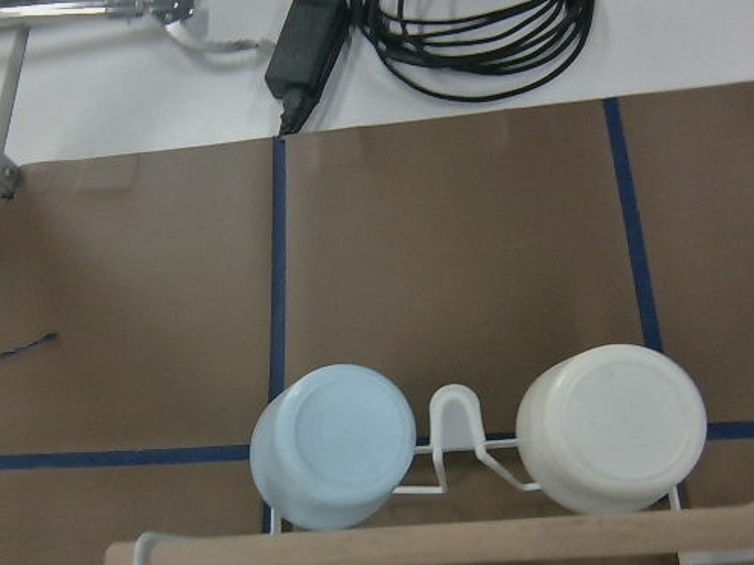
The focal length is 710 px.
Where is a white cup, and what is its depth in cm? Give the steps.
Position in the image: (611, 427)
Endpoints: (529, 471), (695, 388)
Span in pixels = sqrt((695 - 529)**2 + (471 - 388)**2) = 186 px
Real span ~ 8.3 cm
Depth = focal length * real span / span in pixels = 710 * 8.3 / 186 = 31.7 cm
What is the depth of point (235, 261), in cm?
49.9
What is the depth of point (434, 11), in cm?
62.8
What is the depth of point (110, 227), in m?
0.527
